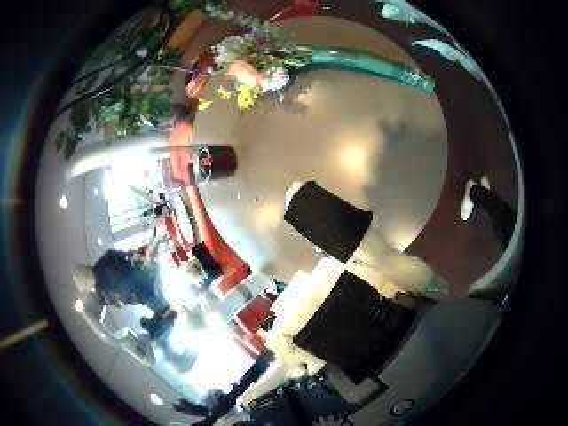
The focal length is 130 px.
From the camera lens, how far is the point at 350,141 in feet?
0.702

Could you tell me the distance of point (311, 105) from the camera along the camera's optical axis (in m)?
0.232

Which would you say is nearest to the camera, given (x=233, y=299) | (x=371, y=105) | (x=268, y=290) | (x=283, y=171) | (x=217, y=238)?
(x=371, y=105)

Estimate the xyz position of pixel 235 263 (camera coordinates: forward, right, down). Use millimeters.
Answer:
(1279, -460, 553)

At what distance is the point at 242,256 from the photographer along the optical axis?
0.538m

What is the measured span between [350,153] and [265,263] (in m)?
0.420

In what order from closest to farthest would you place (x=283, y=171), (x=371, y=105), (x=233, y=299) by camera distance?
1. (x=371, y=105)
2. (x=283, y=171)
3. (x=233, y=299)

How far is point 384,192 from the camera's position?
20.2 cm

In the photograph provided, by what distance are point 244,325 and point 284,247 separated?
6.697 ft

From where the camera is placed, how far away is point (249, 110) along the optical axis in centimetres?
32.2

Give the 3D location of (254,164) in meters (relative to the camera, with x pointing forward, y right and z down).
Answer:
(0.364, -0.071, -0.129)

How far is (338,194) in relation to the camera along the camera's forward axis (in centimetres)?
25.6

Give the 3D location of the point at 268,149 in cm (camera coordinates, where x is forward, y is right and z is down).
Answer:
(32.4, -2.8, -15.3)

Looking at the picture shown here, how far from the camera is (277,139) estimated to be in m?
0.301

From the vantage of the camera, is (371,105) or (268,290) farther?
(268,290)

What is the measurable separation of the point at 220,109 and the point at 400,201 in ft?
1.920

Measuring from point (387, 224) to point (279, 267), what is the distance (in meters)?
0.332

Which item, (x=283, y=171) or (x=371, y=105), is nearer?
(x=371, y=105)

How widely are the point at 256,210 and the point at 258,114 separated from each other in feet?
0.906

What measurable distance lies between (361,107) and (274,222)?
0.341 metres

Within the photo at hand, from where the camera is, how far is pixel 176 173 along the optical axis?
27.6 cm

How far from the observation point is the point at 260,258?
18.32 inches
